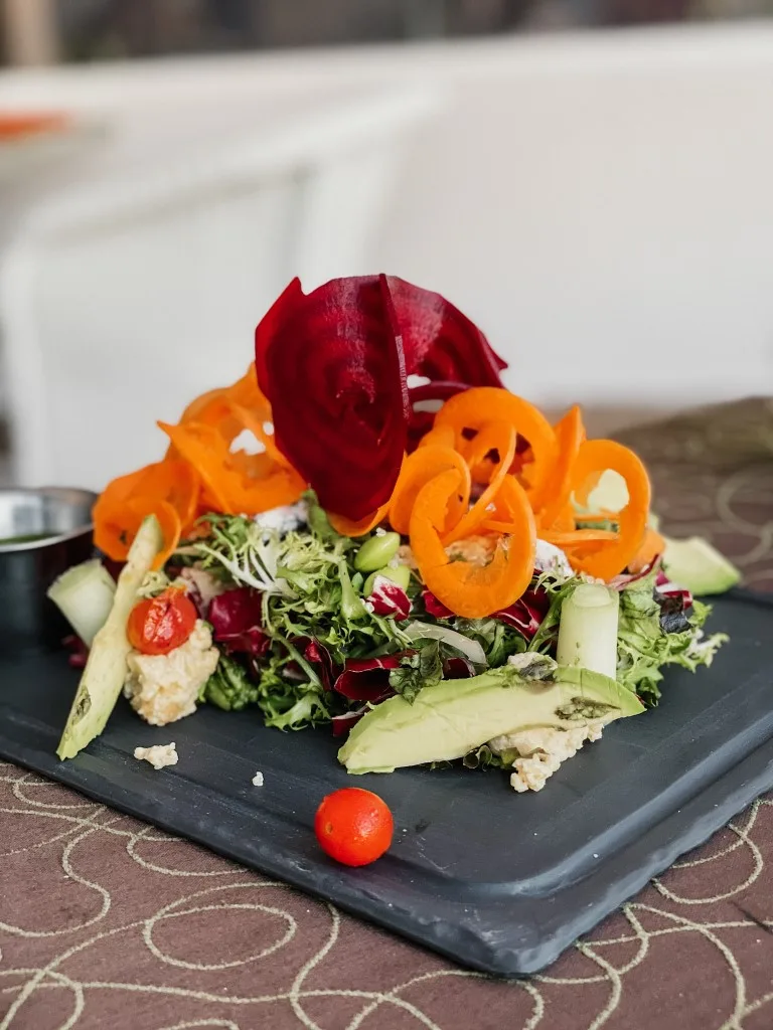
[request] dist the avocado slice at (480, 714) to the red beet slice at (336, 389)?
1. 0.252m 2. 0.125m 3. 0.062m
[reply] 2.
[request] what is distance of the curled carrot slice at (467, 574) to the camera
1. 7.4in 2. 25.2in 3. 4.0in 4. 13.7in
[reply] 2.
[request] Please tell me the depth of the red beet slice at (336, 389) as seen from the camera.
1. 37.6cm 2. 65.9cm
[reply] 2.
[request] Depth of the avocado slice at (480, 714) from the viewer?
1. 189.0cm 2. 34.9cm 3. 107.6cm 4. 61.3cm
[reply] 4.
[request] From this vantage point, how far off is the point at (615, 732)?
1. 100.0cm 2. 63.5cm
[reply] 2.
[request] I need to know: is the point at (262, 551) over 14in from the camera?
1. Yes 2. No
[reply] 1.
